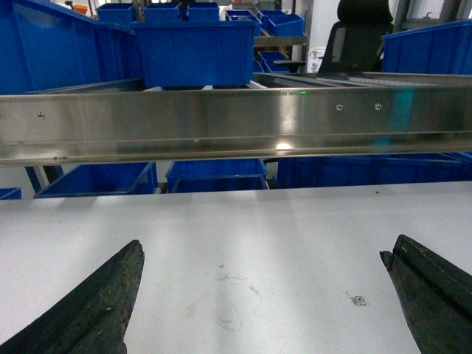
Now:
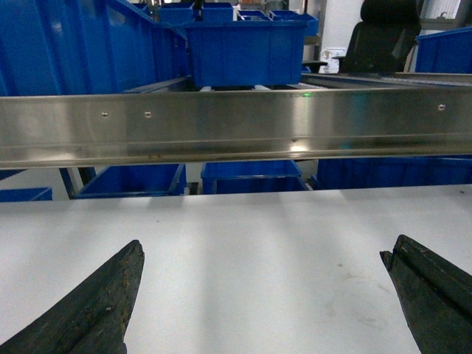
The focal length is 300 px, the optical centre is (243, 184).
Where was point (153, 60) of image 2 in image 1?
[98, 60]
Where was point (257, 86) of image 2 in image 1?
[206, 86]
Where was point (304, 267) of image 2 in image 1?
[183, 265]
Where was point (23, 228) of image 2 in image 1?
out of view
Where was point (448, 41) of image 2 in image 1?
[409, 41]
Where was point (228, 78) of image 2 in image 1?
[178, 78]
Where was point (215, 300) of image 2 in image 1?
hidden
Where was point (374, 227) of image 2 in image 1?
[272, 227]
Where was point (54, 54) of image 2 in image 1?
out of view
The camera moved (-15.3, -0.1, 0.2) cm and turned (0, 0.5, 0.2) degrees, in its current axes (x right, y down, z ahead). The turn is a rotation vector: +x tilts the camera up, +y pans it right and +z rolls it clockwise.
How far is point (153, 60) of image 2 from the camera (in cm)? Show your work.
Match in image 1: (98, 60)
Lens distortion: small
With the camera's turn undone = (98, 60) rotated by (0, -0.5, -0.2) degrees = (94, 60)
Disparity in x = 94 − 153 = -59 px
Pixels from centre = 94 − 243 = -149 px
Depth = (focal length × move right − pixels from centre × move ahead) / disparity = (300 × (-15.3) − (-149) × 0.2) / (-59) = (-4590 − (-29.8)) / (-59) = -4560.2 / (-59) = 77.3 cm
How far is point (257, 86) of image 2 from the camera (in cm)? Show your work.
Match in image 1: (206, 86)
Lens distortion: small
With the camera's turn undone = (206, 86) rotated by (0, -0.5, -0.2) degrees = (203, 86)
Disparity in x = 203 − 257 = -54 px
Pixels from centre = 203 − 243 = -40 px
Depth = (focal length × move right − pixels from centre × move ahead) / disparity = (300 × (-15.3) − (-40) × 0.2) / (-54) = (-4590 − (-8)) / (-54) = -4582 / (-54) = 84.9 cm
